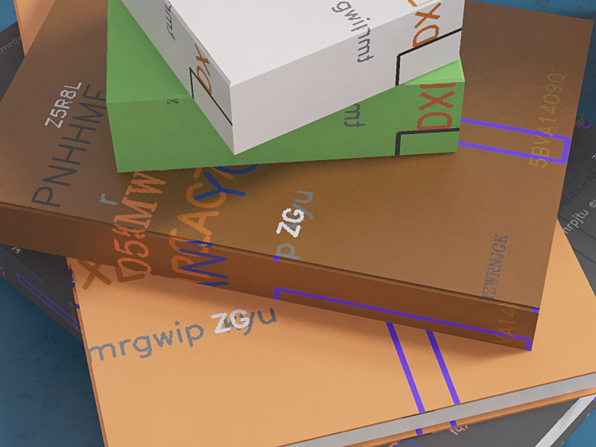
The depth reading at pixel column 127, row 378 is 41 cm.
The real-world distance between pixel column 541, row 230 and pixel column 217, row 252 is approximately 9 cm.
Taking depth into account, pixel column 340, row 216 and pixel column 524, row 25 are 10 cm apart.
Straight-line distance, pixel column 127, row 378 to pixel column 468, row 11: 17 cm.
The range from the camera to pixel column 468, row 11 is 48 cm.
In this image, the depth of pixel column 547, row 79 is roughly 46 cm.
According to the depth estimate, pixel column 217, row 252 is 42 cm from the camera.
